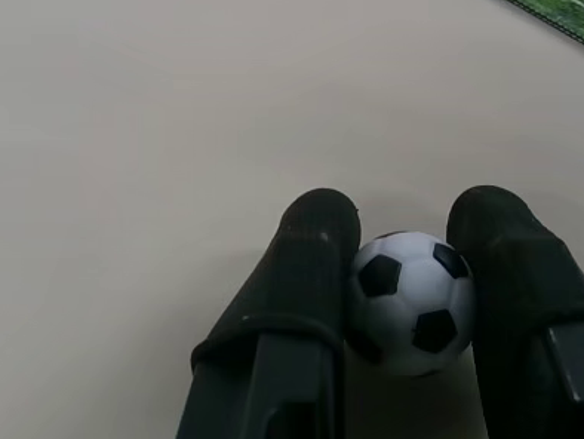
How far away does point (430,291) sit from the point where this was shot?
Somewhere near 0.077m.
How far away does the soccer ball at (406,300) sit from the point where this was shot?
Somewhere near 0.078m.
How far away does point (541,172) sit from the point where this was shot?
Somewhere near 0.123m.
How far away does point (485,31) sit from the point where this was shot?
Somewhere near 0.166m.
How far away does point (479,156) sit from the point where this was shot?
Somewhere near 0.128m.
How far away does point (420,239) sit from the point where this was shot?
Somewhere near 0.084m.
